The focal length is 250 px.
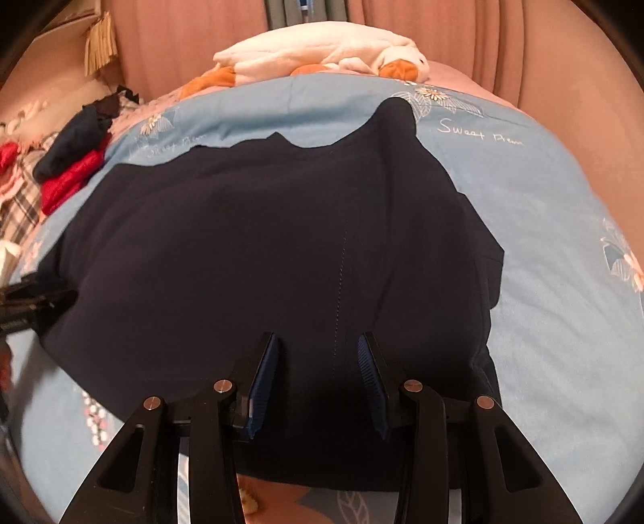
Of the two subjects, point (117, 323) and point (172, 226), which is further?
point (172, 226)

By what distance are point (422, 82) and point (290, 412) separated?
0.68 metres

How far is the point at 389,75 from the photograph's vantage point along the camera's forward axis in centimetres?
39.7

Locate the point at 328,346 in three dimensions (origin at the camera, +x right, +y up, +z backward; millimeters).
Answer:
(4, -33, -115)

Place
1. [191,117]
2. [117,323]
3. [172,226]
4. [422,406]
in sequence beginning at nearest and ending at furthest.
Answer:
[422,406]
[117,323]
[172,226]
[191,117]

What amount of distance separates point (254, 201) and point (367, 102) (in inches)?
11.45

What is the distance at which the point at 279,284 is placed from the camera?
137 mm

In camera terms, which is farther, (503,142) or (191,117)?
(191,117)

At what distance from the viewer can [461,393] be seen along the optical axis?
89 millimetres

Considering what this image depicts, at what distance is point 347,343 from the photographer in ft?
0.38

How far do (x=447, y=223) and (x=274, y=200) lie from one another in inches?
4.68

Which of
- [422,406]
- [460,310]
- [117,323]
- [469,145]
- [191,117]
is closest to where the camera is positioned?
[422,406]

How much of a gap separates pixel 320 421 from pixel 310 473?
0.088 ft

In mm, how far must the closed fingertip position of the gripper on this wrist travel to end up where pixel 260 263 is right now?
61

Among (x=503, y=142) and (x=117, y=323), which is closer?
(x=117, y=323)

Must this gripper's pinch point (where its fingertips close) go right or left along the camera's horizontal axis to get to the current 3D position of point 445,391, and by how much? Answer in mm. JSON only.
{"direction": "right", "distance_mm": 54}

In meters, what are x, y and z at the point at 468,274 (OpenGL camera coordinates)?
(0.079, 0.001, -0.115)

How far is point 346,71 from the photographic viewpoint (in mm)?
389

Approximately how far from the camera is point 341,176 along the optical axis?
0.571 feet

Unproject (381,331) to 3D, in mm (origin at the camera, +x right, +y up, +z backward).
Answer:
(29, -26, -114)

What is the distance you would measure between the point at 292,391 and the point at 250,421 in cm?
4.4

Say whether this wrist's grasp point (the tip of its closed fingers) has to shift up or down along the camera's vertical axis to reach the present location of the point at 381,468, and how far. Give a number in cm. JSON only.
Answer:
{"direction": "down", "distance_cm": 4.6}

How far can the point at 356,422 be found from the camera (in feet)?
0.31

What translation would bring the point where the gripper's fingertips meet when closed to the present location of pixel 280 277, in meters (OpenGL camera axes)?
(-0.024, 0.036, -0.010)

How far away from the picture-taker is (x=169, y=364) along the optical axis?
12.1cm

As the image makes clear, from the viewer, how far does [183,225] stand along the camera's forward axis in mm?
177

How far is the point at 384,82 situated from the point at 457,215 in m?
0.36
